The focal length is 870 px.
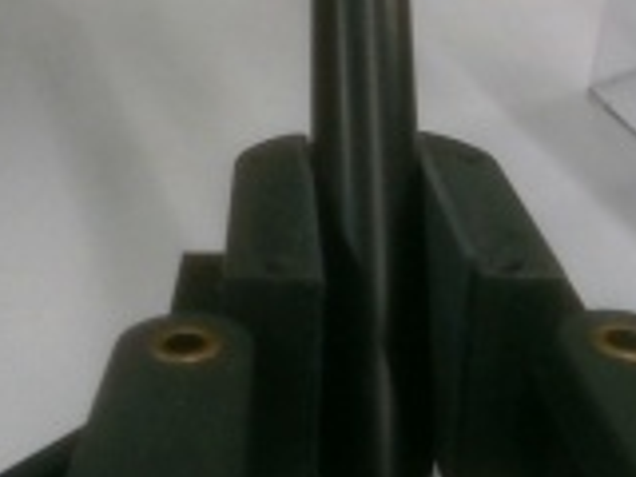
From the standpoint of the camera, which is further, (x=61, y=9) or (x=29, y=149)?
(x=61, y=9)

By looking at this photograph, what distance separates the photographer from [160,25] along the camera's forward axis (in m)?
0.328

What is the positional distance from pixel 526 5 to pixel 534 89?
52 millimetres

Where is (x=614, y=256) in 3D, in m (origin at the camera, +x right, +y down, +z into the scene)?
(0.080, 0.004, 0.240)

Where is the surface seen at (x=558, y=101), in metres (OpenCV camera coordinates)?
(0.080, -0.046, 0.287)

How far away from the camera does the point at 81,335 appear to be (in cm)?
22.8

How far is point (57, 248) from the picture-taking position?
9.82 inches

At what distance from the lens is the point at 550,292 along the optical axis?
0.233 ft

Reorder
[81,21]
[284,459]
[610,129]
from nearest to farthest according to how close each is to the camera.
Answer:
[284,459], [610,129], [81,21]

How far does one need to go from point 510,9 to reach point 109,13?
157mm

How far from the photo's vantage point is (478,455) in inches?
2.96

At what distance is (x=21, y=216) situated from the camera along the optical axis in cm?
26.0

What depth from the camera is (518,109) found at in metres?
0.285

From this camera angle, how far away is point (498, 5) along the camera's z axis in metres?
0.327

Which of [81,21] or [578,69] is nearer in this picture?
[578,69]

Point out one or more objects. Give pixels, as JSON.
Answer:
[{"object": "black handle", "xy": [363, 272]}]

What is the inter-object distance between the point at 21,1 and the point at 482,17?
186mm

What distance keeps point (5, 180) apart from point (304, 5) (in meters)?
0.134
